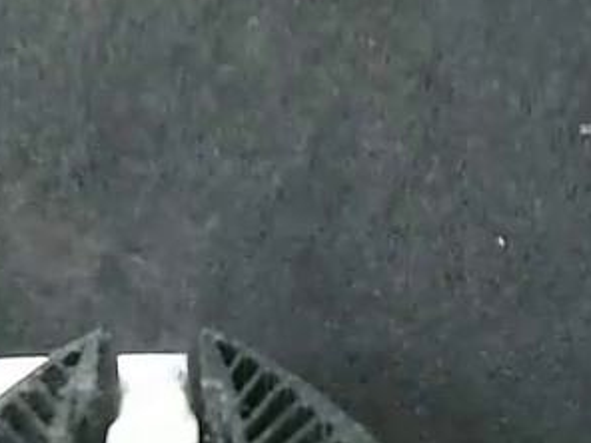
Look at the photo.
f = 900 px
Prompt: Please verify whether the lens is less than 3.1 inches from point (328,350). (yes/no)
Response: no

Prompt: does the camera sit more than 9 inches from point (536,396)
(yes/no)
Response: no

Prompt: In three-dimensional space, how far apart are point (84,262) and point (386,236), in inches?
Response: 2.0 inches

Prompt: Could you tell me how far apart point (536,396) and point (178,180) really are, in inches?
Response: 2.7 inches

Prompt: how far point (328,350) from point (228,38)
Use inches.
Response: 2.2 inches

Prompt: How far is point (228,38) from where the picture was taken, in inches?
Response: 6.3 inches

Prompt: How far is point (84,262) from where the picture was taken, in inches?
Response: 6.1 inches

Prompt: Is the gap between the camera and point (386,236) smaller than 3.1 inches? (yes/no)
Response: no

